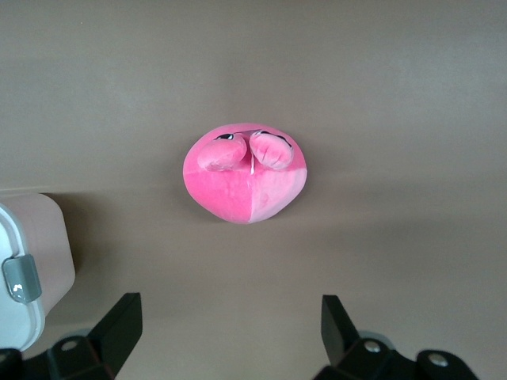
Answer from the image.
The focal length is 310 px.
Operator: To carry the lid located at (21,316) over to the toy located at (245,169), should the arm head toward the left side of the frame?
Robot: no
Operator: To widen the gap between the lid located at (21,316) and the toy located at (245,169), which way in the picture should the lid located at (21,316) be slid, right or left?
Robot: left
